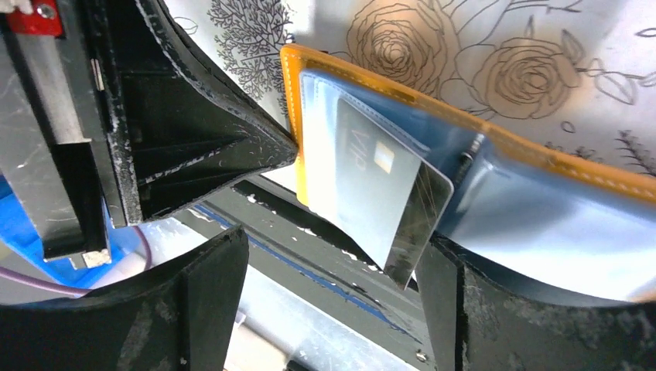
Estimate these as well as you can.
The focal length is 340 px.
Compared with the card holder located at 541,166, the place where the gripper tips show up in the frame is lower.
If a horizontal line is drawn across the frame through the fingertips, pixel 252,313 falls below it.
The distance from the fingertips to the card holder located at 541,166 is 8.5cm.
